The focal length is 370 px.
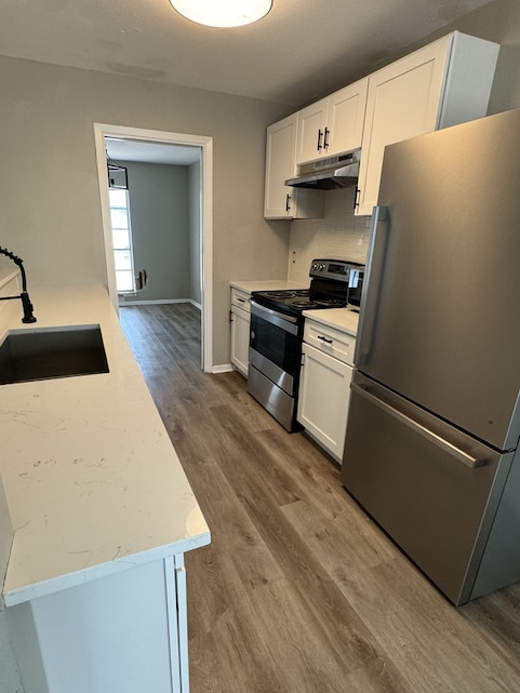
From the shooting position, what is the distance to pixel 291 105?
11.2ft

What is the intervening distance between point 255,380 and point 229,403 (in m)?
0.30

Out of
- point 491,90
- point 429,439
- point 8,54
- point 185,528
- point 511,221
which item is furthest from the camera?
point 8,54

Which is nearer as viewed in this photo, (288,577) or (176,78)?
(288,577)

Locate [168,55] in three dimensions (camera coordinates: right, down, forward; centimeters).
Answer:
(-62, -194, 251)

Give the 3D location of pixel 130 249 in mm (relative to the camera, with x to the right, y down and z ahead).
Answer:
(-2396, -1766, 6736)

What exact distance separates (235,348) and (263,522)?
2.07m

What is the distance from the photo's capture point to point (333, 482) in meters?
2.23

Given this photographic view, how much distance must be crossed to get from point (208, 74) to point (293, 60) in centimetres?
67

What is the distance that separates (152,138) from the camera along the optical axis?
9.94ft

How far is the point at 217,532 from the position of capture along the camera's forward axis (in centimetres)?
181

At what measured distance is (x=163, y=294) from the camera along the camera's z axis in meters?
7.23

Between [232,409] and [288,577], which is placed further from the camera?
[232,409]

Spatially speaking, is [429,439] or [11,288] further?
[11,288]

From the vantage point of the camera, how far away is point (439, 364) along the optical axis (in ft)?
4.88

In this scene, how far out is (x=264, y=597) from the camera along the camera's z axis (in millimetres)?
1501

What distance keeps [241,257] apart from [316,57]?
162 cm

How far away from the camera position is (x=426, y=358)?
5.05ft

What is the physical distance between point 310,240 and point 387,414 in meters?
2.14

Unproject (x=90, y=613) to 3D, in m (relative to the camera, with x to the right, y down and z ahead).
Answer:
(-0.34, 0.53, 0.70)

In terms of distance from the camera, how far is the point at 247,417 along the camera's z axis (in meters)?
2.95

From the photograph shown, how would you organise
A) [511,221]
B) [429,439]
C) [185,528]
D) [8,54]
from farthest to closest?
[8,54] → [429,439] → [511,221] → [185,528]

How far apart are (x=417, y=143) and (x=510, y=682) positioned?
77.0 inches
